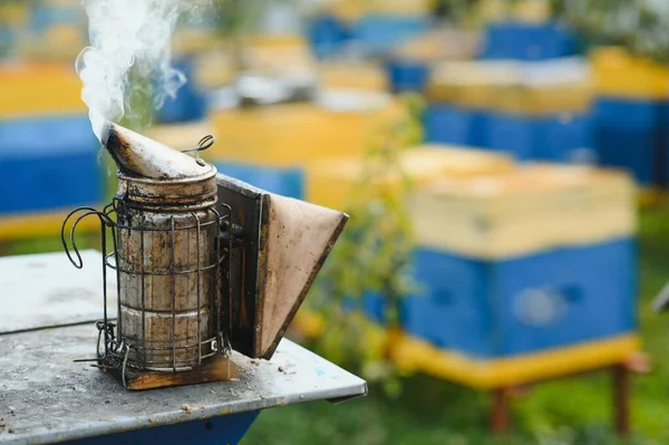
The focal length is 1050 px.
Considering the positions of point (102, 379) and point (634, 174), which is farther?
point (634, 174)

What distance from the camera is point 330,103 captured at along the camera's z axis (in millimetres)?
8094

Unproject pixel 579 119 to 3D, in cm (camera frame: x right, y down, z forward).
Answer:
(249, -104, 1070)

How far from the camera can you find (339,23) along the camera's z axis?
20.5 metres

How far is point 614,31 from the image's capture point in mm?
9016

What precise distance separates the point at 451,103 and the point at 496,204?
6.17 metres

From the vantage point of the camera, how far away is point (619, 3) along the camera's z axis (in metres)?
8.94

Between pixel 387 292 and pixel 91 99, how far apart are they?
2.96m

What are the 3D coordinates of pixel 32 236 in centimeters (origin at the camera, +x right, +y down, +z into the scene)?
(-263, 13, 920)

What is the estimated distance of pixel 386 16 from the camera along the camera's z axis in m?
20.1

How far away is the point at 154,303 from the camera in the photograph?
2.38 m

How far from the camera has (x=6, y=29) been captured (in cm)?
1983

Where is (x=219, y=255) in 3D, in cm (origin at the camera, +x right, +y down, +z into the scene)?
(-27, 8, 246)

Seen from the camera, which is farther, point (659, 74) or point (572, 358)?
point (659, 74)

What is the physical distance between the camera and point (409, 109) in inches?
199

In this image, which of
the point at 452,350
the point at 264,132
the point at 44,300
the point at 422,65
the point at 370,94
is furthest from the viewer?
the point at 422,65

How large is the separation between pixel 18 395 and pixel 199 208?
0.57 meters

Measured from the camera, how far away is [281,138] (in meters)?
6.66

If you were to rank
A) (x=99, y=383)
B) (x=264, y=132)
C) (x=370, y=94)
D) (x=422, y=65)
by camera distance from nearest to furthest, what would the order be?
(x=99, y=383), (x=264, y=132), (x=370, y=94), (x=422, y=65)

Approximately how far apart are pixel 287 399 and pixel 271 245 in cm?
37

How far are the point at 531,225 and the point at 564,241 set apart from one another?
244 millimetres

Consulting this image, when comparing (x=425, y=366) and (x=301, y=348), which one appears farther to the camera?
(x=425, y=366)

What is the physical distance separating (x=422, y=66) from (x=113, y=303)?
11547mm
